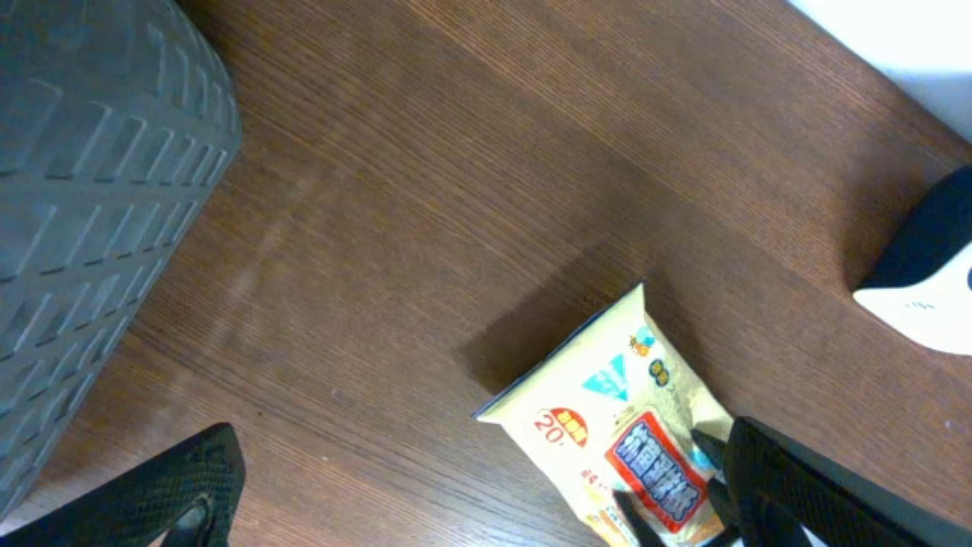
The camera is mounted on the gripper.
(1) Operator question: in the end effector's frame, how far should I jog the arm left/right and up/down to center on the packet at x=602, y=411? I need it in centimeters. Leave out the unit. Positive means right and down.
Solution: [7.5, 14.9]
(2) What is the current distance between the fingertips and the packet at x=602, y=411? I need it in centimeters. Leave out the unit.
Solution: 24.5
